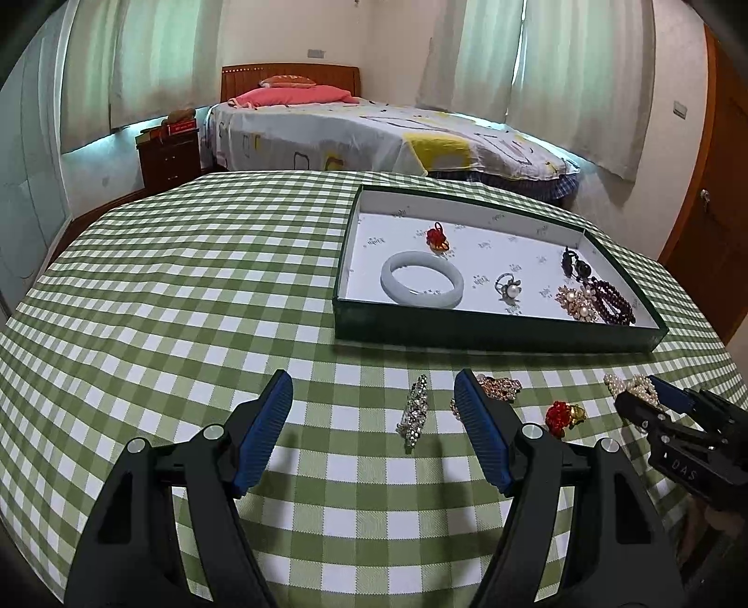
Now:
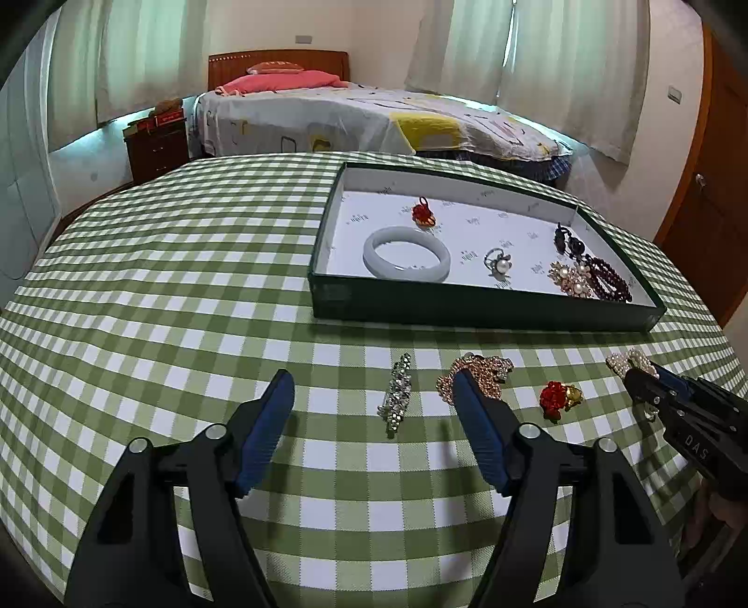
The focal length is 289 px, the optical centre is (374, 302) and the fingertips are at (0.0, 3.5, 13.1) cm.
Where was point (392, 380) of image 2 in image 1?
[410, 400]
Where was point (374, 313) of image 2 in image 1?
[392, 335]
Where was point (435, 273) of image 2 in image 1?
[449, 298]
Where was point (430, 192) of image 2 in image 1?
[444, 216]
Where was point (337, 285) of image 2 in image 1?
[359, 309]
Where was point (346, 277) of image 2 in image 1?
[369, 303]
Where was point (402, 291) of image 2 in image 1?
[419, 316]
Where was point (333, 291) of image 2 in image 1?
[355, 314]
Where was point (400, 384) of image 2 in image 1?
[418, 404]
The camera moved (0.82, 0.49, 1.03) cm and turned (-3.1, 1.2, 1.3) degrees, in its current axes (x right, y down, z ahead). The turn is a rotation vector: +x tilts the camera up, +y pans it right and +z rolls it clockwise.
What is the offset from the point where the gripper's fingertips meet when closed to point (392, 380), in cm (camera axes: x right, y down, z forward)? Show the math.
In image 1: (410, 400)
Lens distortion: too large to triangulate
Depth by eye ≈ 14.4 cm
Right of the camera = (x - centre x) * depth / focal length = (392 - 374) * 14.4 / 289 = 0.9 cm
Down from the camera = (y - centre y) * depth / focal length = (380 - 302) * 14.4 / 289 = 3.9 cm
From the fingertips = (right, down, depth) - fingertips = (0.9, 3.9, 14.4) - (0.0, 3.5, 13.1) = (0.9, 0.4, 1.3) cm
Between the fingers? maybe
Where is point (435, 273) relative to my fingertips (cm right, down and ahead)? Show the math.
In image 1: (449, 298)
Lens distortion: small
Corrected for the turn = (449, 298) rotated by (3.1, -1.2, -1.3) degrees = (442, 281)
Shift in y = 281 - 273 = 8 px, too small to triangulate
Depth by eye ≈ 21.1 cm
Right of the camera = (x - centre x) * depth / focal length = (435 - 374) * 21.1 / 289 = 4.5 cm
Down from the camera = (y - centre y) * depth / focal length = (273 - 302) * 21.1 / 289 = -2.1 cm
From the fingertips = (right, down, depth) - fingertips = (4.5, -2.1, 21.1) - (0.0, 3.5, 13.1) = (4.5, -5.6, 8.0) cm
Between the fingers? no
